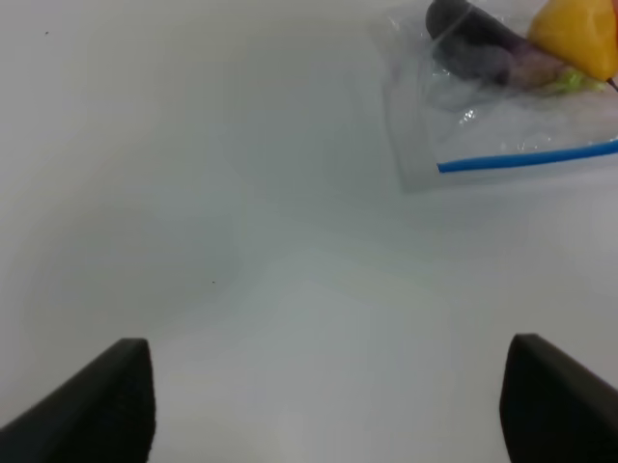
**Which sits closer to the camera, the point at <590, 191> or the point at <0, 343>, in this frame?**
the point at <0, 343>

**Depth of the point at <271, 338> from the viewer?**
around 36.6 cm

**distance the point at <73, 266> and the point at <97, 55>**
around 23.7 cm

